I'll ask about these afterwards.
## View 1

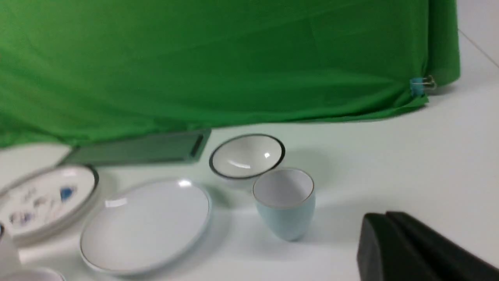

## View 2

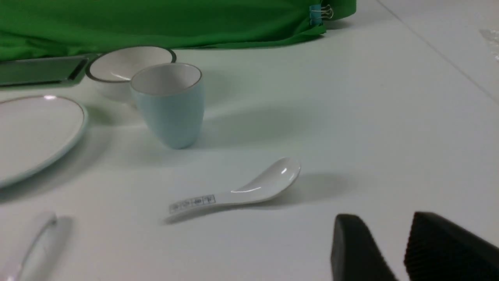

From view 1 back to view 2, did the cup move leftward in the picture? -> yes
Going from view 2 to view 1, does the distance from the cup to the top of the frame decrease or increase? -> increase
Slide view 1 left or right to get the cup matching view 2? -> left
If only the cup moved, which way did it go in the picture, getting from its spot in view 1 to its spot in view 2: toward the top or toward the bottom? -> toward the top
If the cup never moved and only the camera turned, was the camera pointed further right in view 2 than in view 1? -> yes
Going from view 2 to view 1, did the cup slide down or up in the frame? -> down
